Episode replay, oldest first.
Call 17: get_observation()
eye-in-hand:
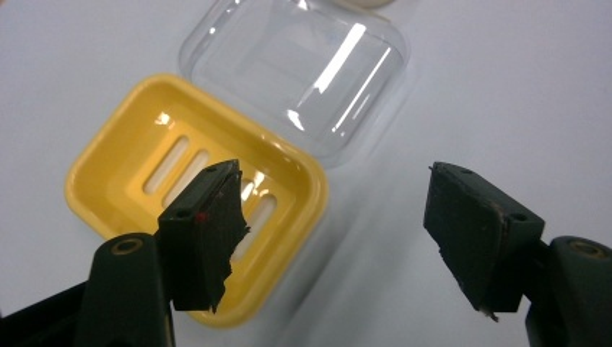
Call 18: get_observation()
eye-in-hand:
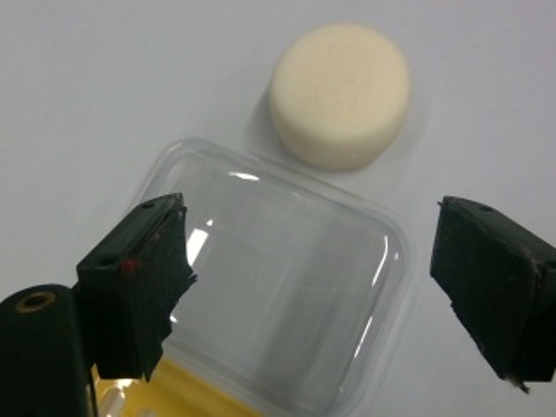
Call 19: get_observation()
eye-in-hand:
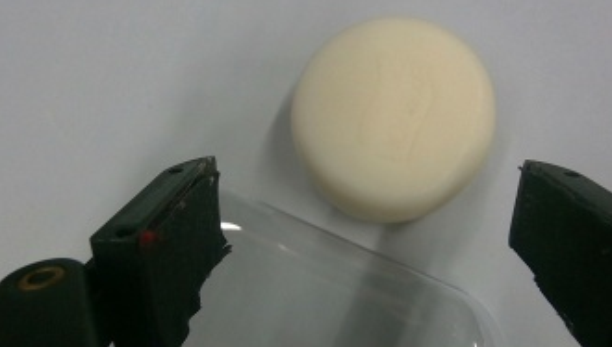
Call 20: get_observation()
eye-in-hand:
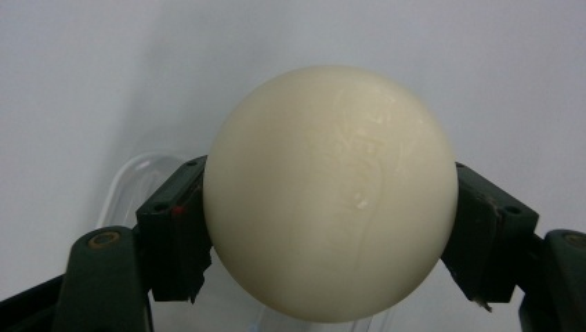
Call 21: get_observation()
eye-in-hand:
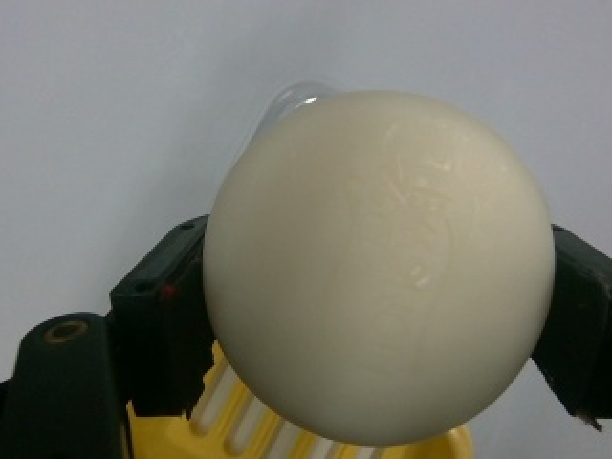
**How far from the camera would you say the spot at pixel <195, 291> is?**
80 mm

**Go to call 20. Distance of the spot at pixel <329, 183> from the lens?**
67 mm

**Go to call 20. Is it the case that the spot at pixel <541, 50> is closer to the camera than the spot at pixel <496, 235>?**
no

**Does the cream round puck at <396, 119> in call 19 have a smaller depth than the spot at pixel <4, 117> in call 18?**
yes

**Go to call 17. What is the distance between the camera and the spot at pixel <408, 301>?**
163 mm

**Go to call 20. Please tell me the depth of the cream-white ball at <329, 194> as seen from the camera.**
67 mm

